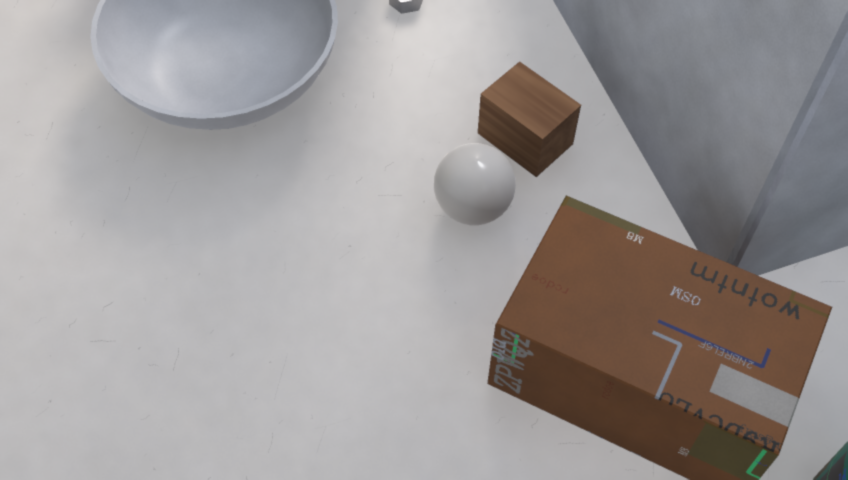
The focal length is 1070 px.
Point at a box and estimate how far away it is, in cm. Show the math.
Position in the image: (656, 346)
Edges: (514, 289), (795, 407)
Apparent size = sqrt((795 - 514)^2 + (407 - 289)^2) = 305 px
Real size: about 12.8 cm
Depth = focal length * real size / apparent size = 1070 * 12.8 / 305 = 44.9 cm
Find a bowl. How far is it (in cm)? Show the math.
Position in the image: (212, 56)
Edges: (97, 65), (325, 65)
Apparent size = 325 - 97 = 228 px
Real size: about 12.2 cm
Depth = focal length * real size / apparent size = 1070 * 12.2 / 228 = 57.3 cm
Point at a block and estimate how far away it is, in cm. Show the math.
Position in the image: (528, 118)
Edges: (487, 88), (568, 148)
Apparent size = sqrt((568 - 487)^2 + (148 - 88)^2) = 101 px
Real size: about 5.7 cm
Depth = focal length * real size / apparent size = 1070 * 5.7 / 101 = 60.4 cm
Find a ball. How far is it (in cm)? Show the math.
Position in the image: (474, 184)
Edges: (434, 184), (515, 184)
Apparent size = 515 - 434 = 81 px
Real size: about 4.1 cm
Depth = focal length * real size / apparent size = 1070 * 4.1 / 81 = 54.2 cm
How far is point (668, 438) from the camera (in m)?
0.473
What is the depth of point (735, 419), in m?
0.444
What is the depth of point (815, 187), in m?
0.490
